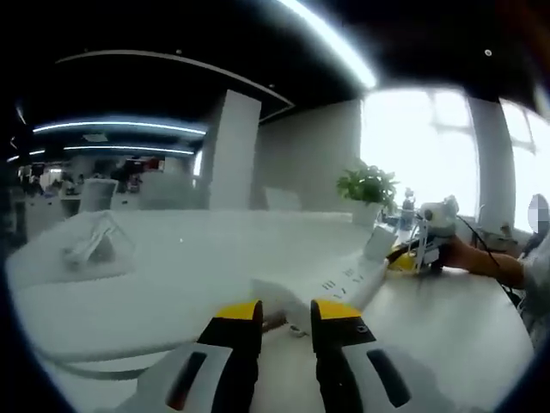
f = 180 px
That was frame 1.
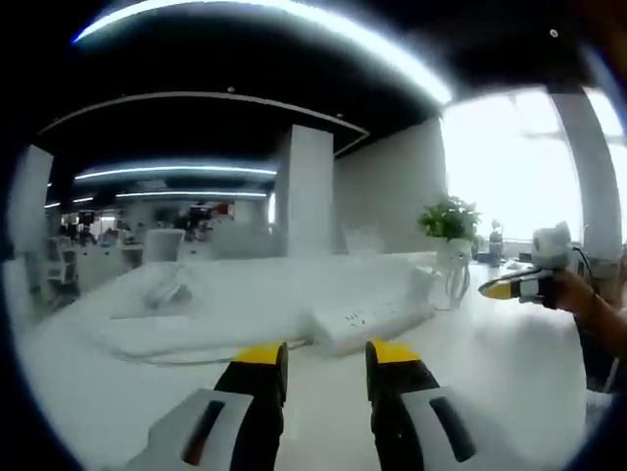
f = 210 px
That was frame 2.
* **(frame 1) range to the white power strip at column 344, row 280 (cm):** 17.1
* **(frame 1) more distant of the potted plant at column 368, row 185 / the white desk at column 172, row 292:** potted plant
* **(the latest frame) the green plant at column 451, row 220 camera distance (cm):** 83.0
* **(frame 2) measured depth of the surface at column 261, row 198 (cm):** 434.0
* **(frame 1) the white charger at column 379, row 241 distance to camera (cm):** 25.2
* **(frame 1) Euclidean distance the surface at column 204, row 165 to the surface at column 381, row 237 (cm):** 287.2
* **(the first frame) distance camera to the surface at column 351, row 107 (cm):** 224.2
